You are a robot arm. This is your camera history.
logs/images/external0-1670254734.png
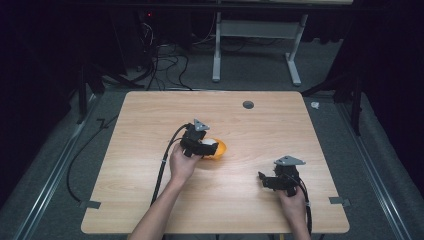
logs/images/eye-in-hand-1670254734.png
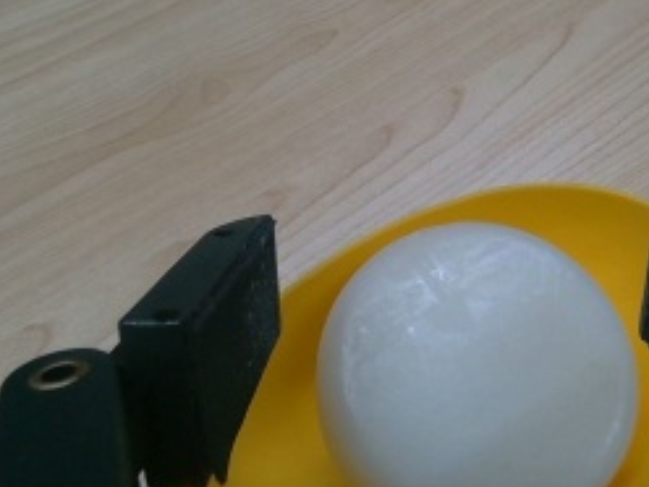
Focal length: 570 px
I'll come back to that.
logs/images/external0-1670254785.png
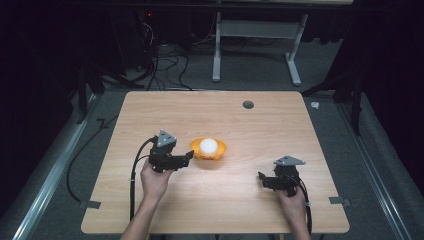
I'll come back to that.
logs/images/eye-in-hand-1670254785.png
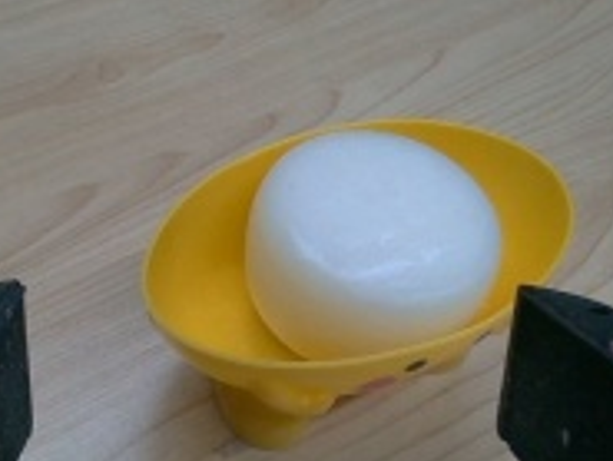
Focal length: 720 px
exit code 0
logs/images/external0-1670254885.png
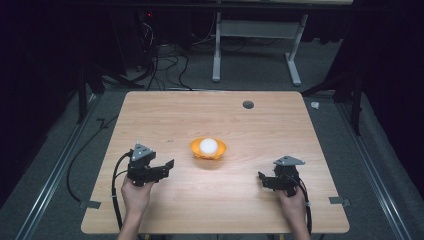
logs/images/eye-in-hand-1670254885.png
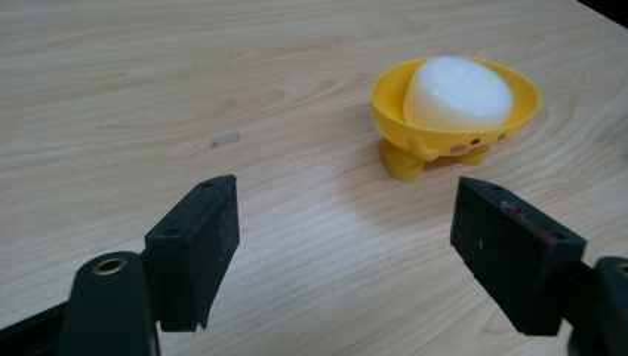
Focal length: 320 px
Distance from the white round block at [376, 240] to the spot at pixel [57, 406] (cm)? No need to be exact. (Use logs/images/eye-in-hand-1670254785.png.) 10 centimeters
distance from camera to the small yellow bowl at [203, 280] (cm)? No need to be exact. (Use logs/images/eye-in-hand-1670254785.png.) 20 centimeters
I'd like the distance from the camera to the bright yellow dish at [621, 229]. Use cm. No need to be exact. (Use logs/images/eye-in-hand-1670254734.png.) 13 centimeters
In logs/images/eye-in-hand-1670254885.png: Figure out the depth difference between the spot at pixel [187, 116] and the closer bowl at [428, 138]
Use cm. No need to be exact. 5 centimeters
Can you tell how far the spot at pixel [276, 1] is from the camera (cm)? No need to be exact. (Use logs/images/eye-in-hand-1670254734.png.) 26 centimeters
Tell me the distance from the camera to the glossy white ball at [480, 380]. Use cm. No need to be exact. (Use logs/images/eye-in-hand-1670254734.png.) 10 centimeters
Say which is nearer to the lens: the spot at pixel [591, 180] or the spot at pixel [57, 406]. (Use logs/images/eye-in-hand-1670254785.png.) the spot at pixel [57, 406]
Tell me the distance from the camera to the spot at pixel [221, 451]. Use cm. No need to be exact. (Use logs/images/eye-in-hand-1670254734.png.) 8 centimeters
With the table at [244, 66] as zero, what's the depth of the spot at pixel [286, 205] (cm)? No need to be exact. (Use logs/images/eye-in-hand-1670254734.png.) -3 centimeters
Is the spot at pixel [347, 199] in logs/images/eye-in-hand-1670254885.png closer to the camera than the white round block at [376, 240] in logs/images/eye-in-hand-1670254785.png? nope
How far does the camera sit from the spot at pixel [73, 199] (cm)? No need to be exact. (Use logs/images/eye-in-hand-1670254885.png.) 19 centimeters
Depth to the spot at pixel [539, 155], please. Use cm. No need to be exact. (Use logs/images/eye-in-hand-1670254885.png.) 27 centimeters
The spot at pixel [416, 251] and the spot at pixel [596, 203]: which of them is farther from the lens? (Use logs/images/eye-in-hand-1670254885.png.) the spot at pixel [596, 203]
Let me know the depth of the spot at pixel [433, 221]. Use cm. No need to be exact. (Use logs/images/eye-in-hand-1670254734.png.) 13 centimeters
